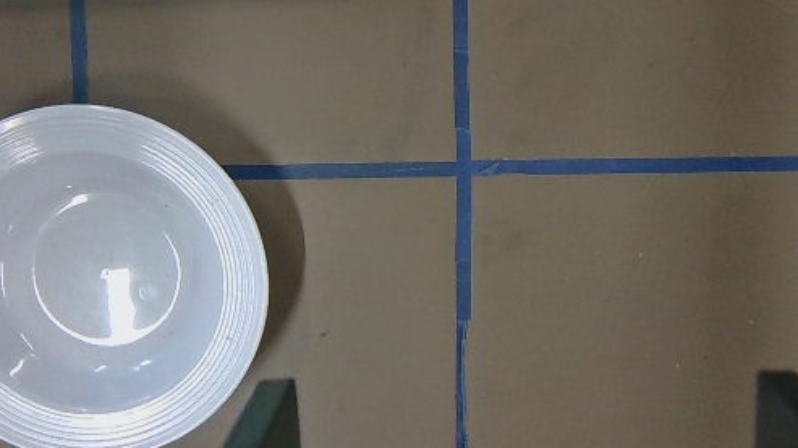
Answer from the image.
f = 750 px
Forward gap along the gripper's axis between gripper tips and the white round plate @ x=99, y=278, in cm? 31.8 centimetres
For the next grasp on the white round plate, shift left or shift right? left
